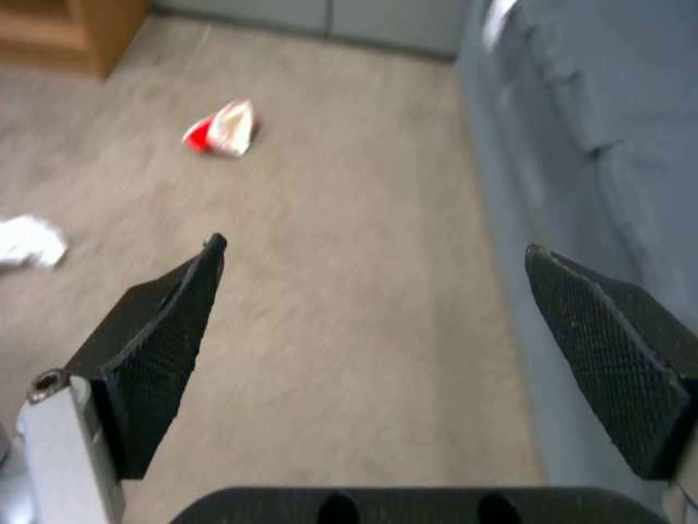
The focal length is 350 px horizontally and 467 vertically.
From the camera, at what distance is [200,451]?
0.474 metres

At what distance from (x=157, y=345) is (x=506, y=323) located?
24.92 inches

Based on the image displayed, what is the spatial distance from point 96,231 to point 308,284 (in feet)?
1.284

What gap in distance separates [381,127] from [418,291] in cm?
37.3

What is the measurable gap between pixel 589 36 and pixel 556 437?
0.445 m

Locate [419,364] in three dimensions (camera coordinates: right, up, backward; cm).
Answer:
(10.9, -12.1, -57.0)

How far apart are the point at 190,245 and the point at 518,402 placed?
1.938 feet

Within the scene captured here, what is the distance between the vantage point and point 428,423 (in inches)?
20.67

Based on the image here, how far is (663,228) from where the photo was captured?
0.330 meters

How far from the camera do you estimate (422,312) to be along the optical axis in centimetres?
62.0

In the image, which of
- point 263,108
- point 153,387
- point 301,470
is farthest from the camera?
point 263,108

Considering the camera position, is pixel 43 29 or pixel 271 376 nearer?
pixel 271 376

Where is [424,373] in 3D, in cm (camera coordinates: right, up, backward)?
(11.7, -13.0, -56.4)

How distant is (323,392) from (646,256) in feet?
1.326

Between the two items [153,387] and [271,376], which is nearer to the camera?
[153,387]

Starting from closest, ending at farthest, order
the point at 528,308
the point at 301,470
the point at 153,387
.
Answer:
the point at 153,387
the point at 301,470
the point at 528,308

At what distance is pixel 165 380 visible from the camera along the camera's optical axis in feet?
0.278

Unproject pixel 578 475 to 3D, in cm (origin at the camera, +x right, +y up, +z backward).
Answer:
(28.3, -19.8, -44.0)

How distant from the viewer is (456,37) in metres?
1.044

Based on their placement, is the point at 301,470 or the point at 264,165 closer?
the point at 301,470

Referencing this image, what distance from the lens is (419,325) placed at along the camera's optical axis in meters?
0.606

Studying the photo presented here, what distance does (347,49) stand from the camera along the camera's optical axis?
104.5 cm

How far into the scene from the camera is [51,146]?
727 mm
